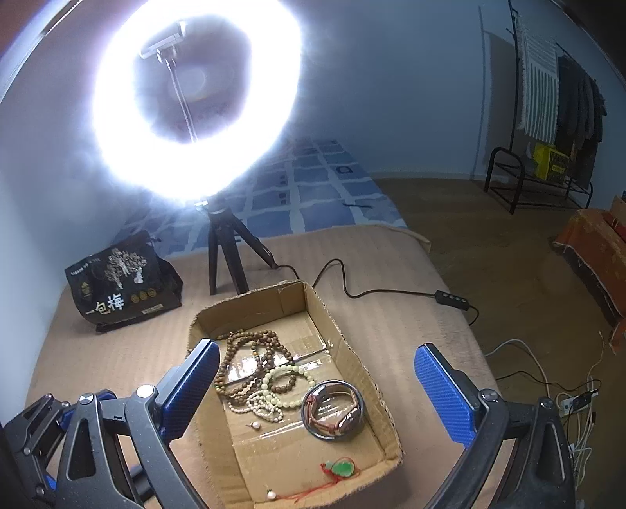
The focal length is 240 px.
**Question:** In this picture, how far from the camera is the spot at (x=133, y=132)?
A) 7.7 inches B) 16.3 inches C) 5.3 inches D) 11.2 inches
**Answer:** A

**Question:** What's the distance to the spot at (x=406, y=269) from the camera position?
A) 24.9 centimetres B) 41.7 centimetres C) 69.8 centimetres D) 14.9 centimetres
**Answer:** B

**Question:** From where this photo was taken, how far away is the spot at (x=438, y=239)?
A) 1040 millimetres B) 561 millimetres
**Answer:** A

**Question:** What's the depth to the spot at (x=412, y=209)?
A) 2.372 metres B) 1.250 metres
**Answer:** B

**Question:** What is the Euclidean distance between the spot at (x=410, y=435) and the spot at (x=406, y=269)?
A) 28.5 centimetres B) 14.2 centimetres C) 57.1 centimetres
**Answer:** A

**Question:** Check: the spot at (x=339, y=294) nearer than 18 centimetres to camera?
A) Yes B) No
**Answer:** B

